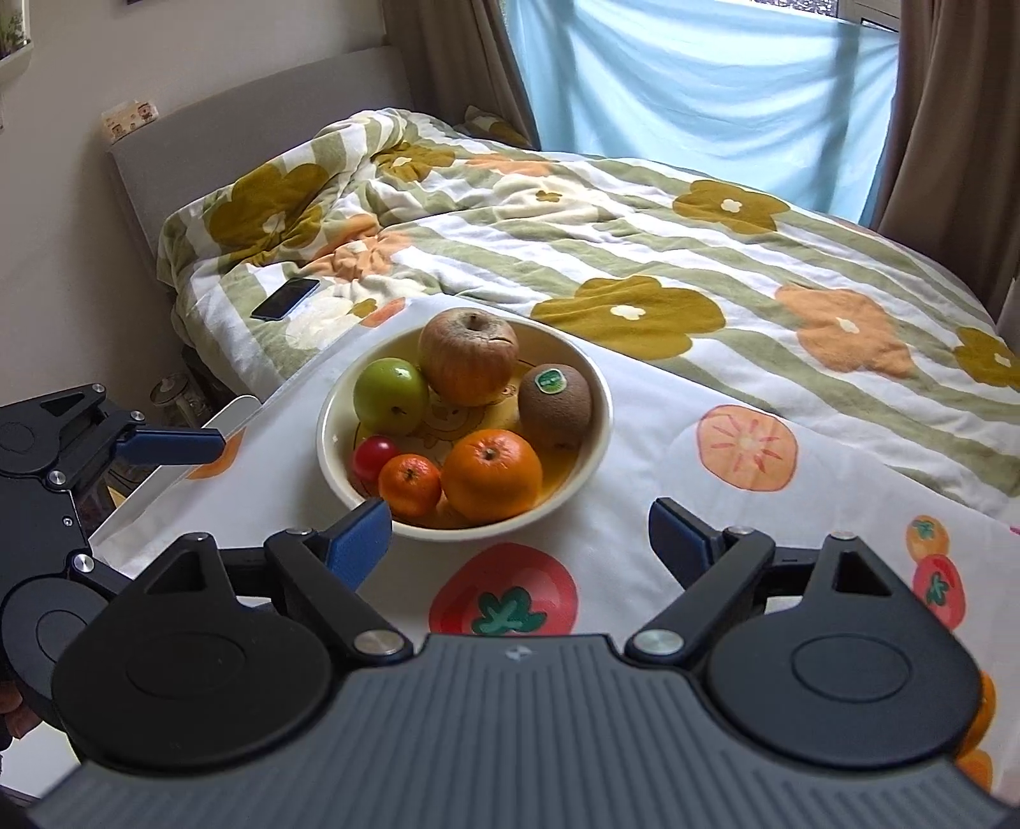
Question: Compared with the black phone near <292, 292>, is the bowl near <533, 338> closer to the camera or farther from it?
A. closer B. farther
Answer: A

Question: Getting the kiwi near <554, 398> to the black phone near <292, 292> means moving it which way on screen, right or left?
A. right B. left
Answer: B

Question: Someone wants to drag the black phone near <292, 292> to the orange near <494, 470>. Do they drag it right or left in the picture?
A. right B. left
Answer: A

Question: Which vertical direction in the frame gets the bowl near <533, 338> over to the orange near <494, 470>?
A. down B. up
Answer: A

